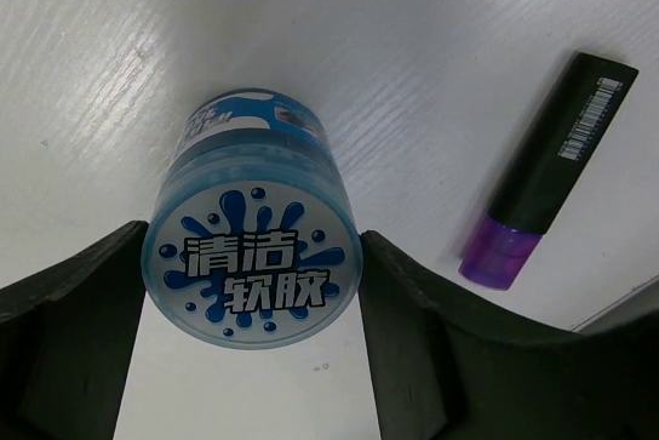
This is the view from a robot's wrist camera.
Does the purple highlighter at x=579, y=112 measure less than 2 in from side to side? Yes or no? yes
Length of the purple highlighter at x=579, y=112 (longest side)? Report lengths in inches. 4.1 in
